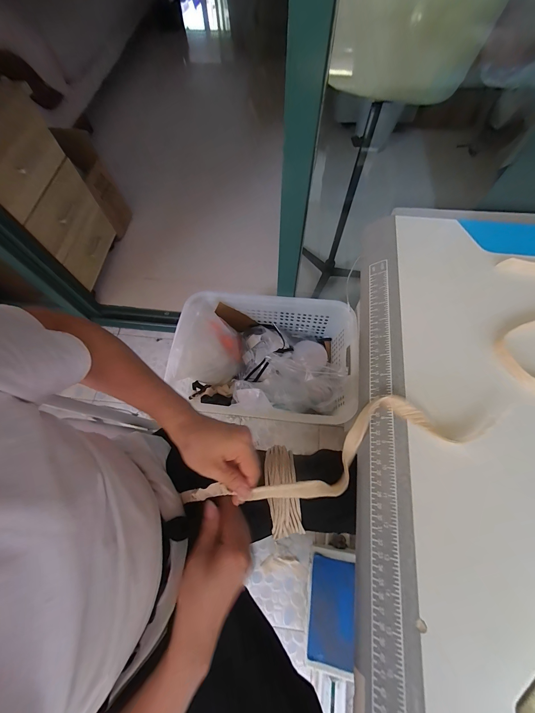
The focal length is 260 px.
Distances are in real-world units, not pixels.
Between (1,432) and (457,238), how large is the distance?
54.4 cm

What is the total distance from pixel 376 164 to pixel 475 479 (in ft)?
6.879

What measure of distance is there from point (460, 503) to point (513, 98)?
7.402 ft

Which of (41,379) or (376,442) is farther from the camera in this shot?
(376,442)

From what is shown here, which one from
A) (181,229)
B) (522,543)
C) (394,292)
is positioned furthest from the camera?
(181,229)

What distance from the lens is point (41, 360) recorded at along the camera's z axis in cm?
24.9

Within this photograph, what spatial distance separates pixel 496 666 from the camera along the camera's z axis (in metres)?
0.213

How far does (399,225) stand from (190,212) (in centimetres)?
113.4

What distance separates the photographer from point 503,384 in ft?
0.948

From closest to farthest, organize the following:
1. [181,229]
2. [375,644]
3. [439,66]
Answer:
[375,644], [439,66], [181,229]

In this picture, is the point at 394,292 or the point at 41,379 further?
the point at 394,292

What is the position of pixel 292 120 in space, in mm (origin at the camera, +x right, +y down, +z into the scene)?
(42, -397, 444)

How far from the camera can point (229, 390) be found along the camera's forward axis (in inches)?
37.00

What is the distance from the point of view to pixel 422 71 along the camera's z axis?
549 mm

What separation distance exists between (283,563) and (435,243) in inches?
37.82

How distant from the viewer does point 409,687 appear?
0.203 m

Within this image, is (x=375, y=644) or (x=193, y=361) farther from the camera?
(x=193, y=361)

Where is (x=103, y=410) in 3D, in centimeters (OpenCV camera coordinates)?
(-33.9, 11.3, 54.8)

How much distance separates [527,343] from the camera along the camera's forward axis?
0.297 m

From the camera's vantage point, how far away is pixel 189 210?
125.4cm

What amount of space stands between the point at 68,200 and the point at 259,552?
1.461 metres

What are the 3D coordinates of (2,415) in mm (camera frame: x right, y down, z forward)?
(-204, 46, 204)

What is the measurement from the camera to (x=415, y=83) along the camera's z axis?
1.821ft
